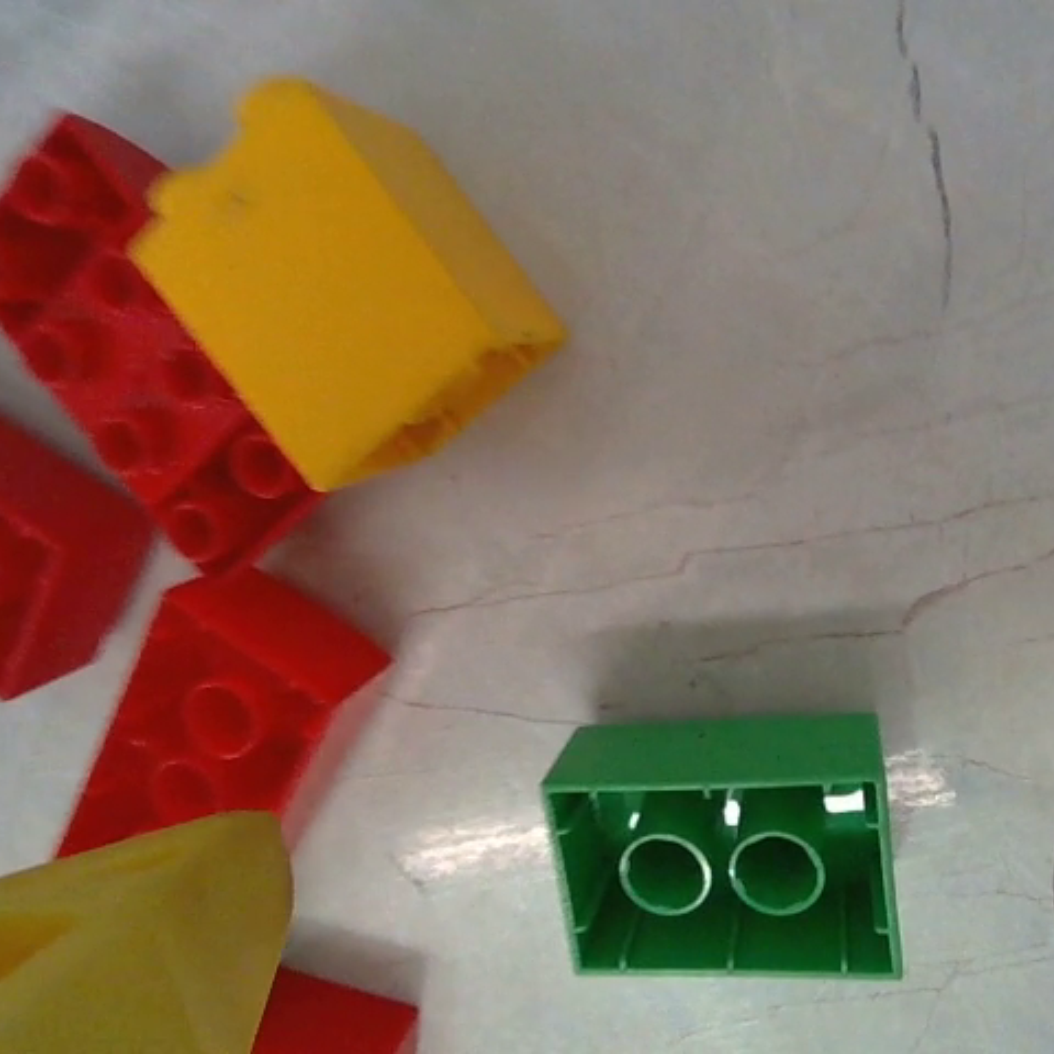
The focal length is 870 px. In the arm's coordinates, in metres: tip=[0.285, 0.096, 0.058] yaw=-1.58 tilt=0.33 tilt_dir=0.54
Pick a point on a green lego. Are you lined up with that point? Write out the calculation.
Green lego: at (723, 846)
Where the gripper would land: (710, 730)
Offset right in the picture ≈ 0.002 m
Offset up in the picture ≈ -0.020 m
Picture right, in the arm's axes = (cos(yaw), sin(yaw)) = (cos(-1.58), sin(-1.58)) = (-0.009, -1.000)
Picture up, in the arm's axes = (-sin(yaw), cos(yaw)) = (1.000, -0.009)
Move = offset right × picture right + offset up × picture up = 0.002 × (-0.009, -1.000) + (-0.020) × (1.000, -0.009) = (-0.020, -0.002) m
New position = tip + move = (0.285, 0.096) + (-0.020, -0.002) = (0.265, 0.094) m
Length of the move = √((-0.020)² + (-0.002)²) = 0.02010 m
Lined up (within 0.02 m)? 0.02010 ≥ 0.02, so no
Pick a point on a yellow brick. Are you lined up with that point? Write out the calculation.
Yellow brick: at (323, 258)
Where the gripper would land: (710, 730)
Offset right in the picture ≈ -0.044 m
Offset up in the picture ≈ 0.066 m
Picture right, in the arm's axes = (cos(yaw), sin(yaw)) = (cos(-1.58), sin(-1.58)) = (-0.009, -1.000)
Picture up, in the arm's axes = (-sin(yaw), cos(yaw)) = (1.000, -0.009)
Move = offset right × picture right + offset up × picture up = -0.044 × (-0.009, -1.000) + 0.066 × (1.000, -0.009) = (0.066, 0.043) m
New position = tip + move = (0.285, 0.096) + (0.066, 0.043) = (0.351, 0.139) m
Length of the move = √(0.066² + 0.043²) = 0.079 m
Lined up (within 0.02 m)? 0.079 ≥ 0.02, so no
